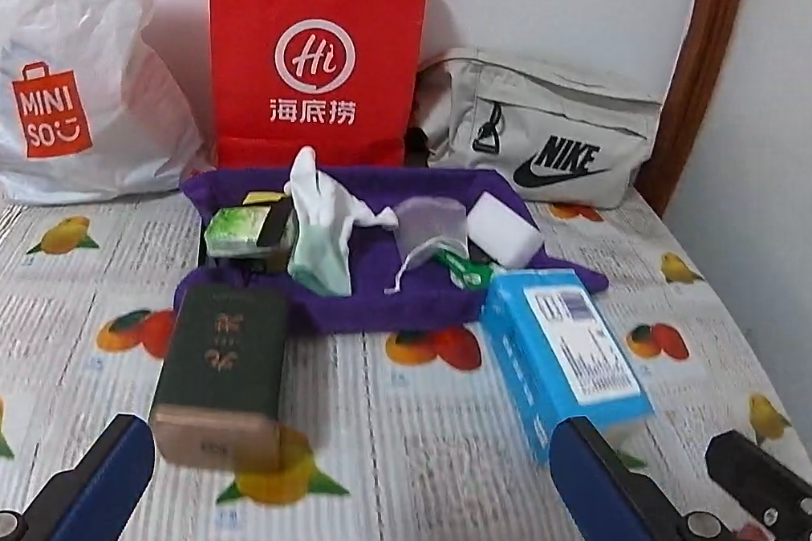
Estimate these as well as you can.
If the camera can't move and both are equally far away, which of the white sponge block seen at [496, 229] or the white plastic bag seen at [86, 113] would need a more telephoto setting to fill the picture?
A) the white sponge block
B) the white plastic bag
A
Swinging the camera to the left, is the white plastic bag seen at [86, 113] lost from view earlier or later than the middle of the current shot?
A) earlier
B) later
B
